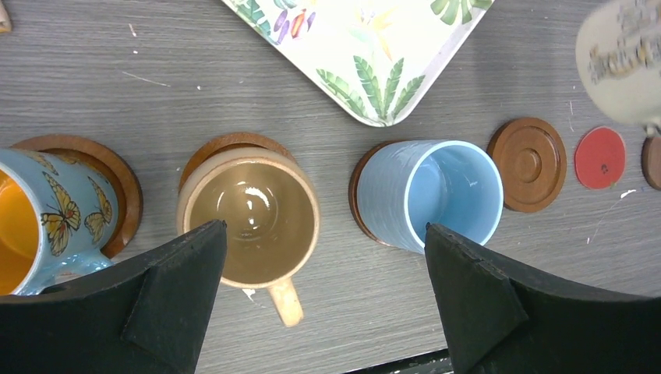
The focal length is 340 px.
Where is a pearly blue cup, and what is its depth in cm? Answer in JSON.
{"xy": [430, 181], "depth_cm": 34.2}
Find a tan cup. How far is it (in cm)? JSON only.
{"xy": [246, 187], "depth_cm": 28.8}
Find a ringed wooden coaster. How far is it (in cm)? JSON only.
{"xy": [69, 146], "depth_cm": 25.7}
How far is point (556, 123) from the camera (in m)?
0.405
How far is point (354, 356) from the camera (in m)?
0.343
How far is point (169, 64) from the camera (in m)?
0.285
